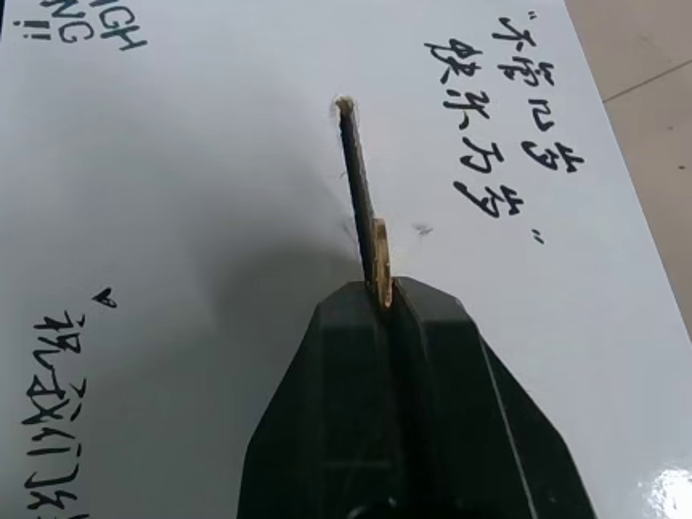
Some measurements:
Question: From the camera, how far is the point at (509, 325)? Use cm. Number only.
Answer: 11.8

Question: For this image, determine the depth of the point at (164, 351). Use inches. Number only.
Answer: 3.9

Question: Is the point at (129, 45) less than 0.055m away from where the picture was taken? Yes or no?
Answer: No

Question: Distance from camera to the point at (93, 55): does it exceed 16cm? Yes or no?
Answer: No

